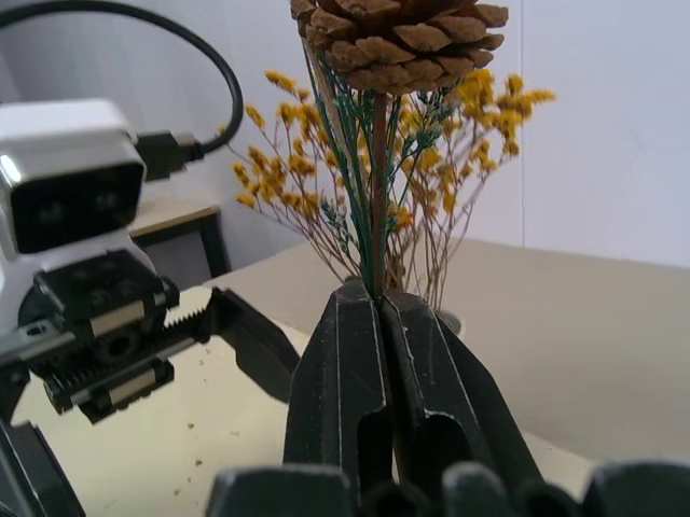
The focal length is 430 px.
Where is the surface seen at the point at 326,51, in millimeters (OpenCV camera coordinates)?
(-3, -45, 91)

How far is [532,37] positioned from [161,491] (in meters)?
0.687

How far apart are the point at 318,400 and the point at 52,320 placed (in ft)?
0.424

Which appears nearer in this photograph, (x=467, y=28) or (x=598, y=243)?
(x=467, y=28)

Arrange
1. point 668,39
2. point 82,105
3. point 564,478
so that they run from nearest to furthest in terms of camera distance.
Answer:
point 82,105 < point 564,478 < point 668,39

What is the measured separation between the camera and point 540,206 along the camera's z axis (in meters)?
0.656

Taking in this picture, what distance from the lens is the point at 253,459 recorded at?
0.362 meters

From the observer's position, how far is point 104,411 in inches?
5.98

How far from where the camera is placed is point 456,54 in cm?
9.0

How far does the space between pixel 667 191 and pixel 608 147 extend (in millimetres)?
91

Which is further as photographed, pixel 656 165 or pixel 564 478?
pixel 656 165

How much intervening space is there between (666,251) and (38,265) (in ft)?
2.232

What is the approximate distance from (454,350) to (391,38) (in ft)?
0.206

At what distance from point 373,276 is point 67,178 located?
104mm

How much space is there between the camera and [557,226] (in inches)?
25.61

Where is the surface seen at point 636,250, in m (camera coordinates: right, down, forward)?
(0.412, -0.011, 0.585)

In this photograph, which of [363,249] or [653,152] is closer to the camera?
[363,249]

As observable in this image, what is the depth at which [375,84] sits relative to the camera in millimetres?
90

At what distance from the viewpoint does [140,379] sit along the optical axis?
0.167 m

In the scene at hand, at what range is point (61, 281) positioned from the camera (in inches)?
5.91

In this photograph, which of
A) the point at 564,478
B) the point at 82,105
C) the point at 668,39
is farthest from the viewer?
the point at 668,39

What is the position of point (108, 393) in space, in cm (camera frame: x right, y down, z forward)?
(-8.4, 4.9, 15.3)

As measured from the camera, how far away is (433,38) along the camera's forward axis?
0.279 ft
